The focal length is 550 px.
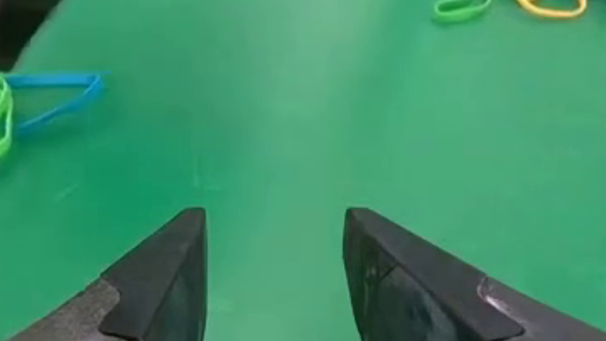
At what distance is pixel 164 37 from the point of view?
32.8 centimetres

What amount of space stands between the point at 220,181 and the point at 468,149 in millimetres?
122

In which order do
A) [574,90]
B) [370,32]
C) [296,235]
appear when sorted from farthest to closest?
[370,32]
[574,90]
[296,235]

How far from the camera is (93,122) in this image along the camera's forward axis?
0.285 meters

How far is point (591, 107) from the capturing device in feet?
0.984

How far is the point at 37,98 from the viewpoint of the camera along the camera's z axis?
0.295 metres

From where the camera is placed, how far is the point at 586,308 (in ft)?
0.769

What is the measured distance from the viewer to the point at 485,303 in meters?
0.071

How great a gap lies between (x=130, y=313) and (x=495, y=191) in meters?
0.230

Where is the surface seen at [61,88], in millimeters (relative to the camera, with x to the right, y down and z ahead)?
(-141, -48, 300)

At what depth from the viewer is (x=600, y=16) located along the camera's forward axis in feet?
1.129

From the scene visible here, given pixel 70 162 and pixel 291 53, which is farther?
pixel 291 53

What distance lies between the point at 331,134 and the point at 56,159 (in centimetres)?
14.3

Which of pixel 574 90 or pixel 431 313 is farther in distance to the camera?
pixel 574 90

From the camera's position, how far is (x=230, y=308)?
8.93 inches

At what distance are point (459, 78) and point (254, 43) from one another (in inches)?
4.65

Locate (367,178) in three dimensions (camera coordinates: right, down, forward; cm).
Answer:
(2.9, 0.3, 26.8)

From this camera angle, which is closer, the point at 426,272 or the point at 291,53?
the point at 426,272

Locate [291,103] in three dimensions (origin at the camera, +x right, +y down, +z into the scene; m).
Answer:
(-0.007, -0.036, 0.296)

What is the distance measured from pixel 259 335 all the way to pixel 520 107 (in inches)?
7.09

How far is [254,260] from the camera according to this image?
9.45 inches

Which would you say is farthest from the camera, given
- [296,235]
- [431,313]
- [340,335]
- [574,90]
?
[574,90]

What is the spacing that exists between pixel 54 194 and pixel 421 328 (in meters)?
0.226
